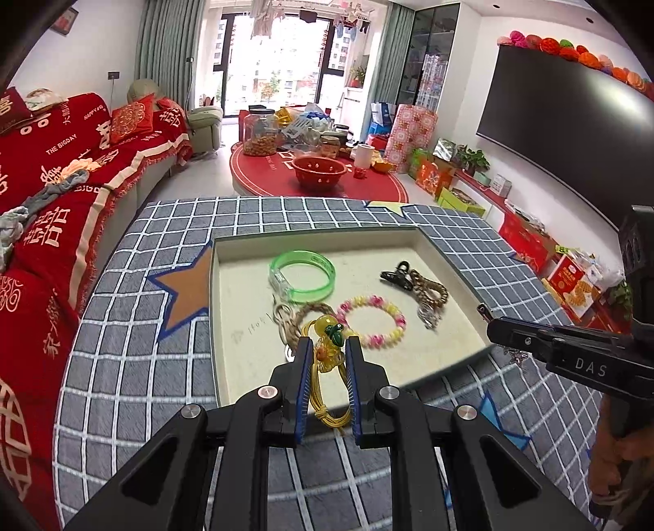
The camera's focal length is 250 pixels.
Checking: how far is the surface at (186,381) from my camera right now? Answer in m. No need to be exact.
0.18 meters
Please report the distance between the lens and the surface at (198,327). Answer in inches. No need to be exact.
9 inches
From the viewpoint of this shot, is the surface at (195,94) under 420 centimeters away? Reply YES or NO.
YES
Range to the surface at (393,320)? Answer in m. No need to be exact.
0.26 meters
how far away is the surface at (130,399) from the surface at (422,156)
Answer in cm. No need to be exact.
267 centimeters
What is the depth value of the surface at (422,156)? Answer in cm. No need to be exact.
219 centimeters
